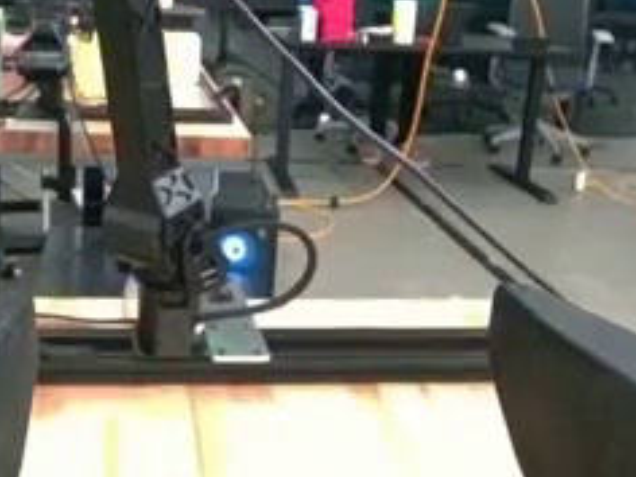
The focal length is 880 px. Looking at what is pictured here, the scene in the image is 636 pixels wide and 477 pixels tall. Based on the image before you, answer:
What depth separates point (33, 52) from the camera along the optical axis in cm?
164.8

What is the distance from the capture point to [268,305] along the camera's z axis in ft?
2.740

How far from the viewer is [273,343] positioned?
0.800m

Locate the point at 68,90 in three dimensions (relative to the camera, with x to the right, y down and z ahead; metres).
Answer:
(-0.502, -0.298, 1.700)

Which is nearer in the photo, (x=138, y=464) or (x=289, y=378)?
(x=138, y=464)

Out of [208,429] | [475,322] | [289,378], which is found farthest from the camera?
[475,322]

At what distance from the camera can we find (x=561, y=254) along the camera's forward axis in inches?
147.19

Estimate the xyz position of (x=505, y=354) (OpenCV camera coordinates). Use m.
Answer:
(0.021, 0.013, 0.107)

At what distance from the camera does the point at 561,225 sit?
4134mm

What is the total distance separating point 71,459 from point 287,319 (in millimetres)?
289

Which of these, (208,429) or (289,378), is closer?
(208,429)

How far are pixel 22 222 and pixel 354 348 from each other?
2386mm

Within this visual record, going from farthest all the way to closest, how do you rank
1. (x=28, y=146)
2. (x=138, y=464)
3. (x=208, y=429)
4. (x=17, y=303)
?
(x=28, y=146) → (x=208, y=429) → (x=138, y=464) → (x=17, y=303)

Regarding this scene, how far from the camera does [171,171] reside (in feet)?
2.234

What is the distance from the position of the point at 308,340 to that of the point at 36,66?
107.7cm

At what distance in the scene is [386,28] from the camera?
392.4 centimetres

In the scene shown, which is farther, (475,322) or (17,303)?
(475,322)

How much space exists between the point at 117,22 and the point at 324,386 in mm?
353

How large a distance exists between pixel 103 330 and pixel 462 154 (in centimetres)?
434.0

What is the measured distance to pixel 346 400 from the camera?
0.745m

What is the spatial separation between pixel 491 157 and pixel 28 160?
3.655 m

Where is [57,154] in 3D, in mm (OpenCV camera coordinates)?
(-510, -163, 1661)

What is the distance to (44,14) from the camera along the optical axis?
1744mm
